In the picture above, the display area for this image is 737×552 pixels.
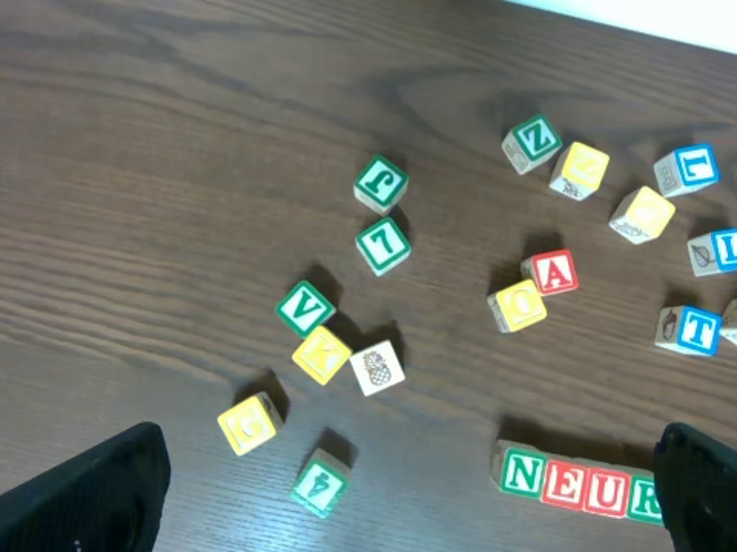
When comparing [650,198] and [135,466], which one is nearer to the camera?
[135,466]

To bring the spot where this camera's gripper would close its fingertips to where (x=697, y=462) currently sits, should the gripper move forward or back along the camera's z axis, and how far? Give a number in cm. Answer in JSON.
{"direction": "back", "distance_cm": 2.0}

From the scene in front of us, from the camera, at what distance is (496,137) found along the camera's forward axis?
0.397 meters

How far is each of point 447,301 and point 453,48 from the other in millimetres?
210

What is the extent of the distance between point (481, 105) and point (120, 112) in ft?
0.937

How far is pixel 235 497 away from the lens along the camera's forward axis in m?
0.364

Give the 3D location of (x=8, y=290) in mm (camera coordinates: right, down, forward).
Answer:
(-265, 11, 386)

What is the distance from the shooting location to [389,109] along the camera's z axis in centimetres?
40.1

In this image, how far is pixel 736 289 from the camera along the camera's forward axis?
37.8 cm

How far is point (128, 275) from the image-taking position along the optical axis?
0.386 meters

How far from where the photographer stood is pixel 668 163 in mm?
370

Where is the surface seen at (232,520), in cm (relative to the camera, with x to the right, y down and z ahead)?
(-9.6, 17.5, 36.2)

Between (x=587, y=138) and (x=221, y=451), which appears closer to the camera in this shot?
(x=221, y=451)

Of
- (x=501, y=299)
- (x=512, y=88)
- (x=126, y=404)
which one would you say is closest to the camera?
(x=501, y=299)

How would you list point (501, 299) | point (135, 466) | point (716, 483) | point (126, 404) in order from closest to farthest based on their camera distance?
1. point (716, 483)
2. point (135, 466)
3. point (501, 299)
4. point (126, 404)

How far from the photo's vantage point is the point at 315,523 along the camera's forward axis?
361 mm

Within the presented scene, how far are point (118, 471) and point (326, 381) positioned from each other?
260mm

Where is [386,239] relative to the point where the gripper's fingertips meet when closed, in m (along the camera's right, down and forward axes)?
(0.007, -0.059, 0.261)

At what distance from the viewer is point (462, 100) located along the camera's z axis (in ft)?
1.316

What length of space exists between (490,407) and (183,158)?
30.3 cm

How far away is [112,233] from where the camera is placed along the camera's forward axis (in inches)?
15.37

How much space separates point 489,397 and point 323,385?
0.408 ft

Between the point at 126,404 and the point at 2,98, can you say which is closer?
the point at 126,404

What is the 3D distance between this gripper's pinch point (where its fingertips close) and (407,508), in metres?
0.300

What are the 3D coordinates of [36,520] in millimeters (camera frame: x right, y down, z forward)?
(-45, 33, 70)

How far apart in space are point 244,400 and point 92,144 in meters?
0.233

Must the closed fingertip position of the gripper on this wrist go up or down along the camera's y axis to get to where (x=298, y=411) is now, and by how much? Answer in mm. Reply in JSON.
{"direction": "down", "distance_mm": 66}
